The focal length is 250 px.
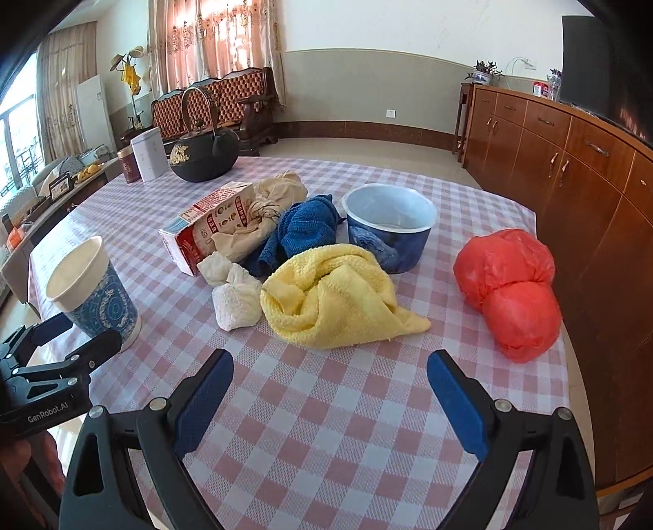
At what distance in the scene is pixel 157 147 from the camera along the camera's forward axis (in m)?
0.450

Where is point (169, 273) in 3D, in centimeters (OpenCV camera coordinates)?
(-16.9, -0.8, 22.7)

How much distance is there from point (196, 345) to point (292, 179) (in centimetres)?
21.4

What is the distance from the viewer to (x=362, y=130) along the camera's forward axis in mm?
2160

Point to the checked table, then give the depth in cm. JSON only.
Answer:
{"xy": [326, 427], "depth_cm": 12.7}

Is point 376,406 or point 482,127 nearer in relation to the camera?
point 376,406

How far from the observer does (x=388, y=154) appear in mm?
1891

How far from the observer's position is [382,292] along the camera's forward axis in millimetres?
145

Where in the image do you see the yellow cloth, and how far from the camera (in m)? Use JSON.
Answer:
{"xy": [334, 297], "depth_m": 0.141}

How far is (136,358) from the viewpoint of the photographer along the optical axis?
0.155 m

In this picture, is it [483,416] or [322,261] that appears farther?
[322,261]

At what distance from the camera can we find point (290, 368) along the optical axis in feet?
0.510

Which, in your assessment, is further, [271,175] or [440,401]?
[271,175]

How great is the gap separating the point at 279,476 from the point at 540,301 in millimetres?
194

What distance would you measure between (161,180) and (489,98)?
6.228ft

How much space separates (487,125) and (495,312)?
5.929 ft

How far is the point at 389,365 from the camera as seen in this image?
0.155 m

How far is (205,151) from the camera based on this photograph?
0.354 metres

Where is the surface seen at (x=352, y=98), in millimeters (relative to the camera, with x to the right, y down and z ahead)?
(217, -1754, 1933)
